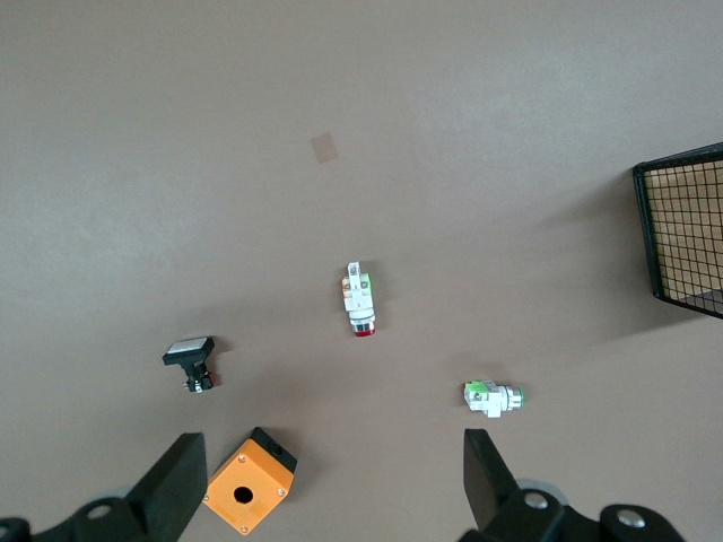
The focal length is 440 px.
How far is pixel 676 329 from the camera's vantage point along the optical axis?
1.691ft

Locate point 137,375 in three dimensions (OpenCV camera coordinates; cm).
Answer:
(-28.1, 12.3, 53.7)

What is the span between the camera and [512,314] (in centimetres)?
51.6

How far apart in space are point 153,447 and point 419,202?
1.482ft

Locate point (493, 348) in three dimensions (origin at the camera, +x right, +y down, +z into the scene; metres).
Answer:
(0.153, 0.087, 0.523)

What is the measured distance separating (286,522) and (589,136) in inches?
23.52

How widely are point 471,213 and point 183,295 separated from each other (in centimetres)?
35.1

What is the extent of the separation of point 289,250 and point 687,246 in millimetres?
429

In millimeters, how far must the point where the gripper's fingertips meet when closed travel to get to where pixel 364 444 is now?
410

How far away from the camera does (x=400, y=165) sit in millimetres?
490

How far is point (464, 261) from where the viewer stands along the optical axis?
19.95 inches

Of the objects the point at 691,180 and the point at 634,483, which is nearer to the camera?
the point at 691,180

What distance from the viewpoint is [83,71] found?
0.48 m

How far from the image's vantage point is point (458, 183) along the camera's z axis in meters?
0.49

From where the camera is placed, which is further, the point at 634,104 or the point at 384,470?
the point at 384,470

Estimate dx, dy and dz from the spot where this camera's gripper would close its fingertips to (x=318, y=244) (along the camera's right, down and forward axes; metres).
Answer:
(-0.044, -0.099, 0.343)

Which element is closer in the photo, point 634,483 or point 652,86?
point 652,86

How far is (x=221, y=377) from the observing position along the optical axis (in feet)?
1.76

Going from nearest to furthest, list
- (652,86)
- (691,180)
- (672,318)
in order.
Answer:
(691,180)
(652,86)
(672,318)

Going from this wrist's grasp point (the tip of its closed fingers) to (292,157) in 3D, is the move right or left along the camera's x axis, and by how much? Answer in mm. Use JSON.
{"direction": "left", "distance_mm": 72}

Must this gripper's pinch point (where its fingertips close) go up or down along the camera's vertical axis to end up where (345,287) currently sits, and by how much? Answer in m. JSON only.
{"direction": "up", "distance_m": 0.050}

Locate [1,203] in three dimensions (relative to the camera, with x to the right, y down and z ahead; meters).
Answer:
(-0.423, -0.084, 0.505)

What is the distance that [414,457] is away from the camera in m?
0.55

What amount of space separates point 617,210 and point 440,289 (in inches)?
8.64

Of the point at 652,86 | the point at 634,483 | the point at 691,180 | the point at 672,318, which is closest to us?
the point at 691,180

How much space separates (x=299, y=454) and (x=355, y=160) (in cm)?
36.6

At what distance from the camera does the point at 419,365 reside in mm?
529
